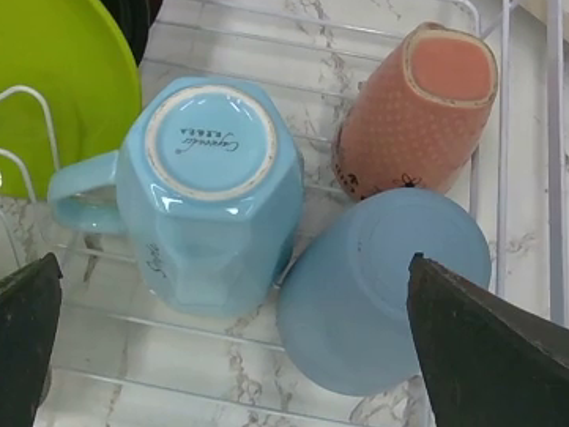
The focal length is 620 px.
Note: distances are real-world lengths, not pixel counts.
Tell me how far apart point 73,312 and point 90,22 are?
0.15 meters

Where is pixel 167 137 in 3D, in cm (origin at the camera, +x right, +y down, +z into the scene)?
(-4.2, -2.7, 21.9)

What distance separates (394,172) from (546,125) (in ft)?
0.55

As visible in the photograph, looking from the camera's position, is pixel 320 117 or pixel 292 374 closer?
pixel 292 374

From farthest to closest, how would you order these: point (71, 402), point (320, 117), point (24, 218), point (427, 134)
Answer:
point (320, 117)
point (24, 218)
point (71, 402)
point (427, 134)

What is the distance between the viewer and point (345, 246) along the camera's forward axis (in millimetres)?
218

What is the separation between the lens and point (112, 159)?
236 millimetres

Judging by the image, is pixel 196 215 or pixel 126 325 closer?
pixel 196 215

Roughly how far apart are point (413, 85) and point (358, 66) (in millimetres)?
131

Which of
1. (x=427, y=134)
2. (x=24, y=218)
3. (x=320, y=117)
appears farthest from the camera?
(x=320, y=117)

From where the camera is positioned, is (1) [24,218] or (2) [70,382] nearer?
(2) [70,382]

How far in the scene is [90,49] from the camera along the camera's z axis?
10.59 inches

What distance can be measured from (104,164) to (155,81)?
0.494ft

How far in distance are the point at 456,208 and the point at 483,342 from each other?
0.12 metres

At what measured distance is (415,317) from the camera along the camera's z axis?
14.7 cm

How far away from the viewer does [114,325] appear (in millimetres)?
326

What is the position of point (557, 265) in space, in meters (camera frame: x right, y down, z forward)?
(0.111, 0.021, 0.260)

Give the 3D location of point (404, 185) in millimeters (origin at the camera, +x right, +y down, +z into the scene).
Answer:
(52, -13, 273)

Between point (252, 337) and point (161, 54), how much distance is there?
0.18 m

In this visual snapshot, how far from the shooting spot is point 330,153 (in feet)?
1.22

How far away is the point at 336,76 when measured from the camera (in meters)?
0.39

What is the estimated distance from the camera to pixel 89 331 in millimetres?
324

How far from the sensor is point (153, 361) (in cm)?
32.2
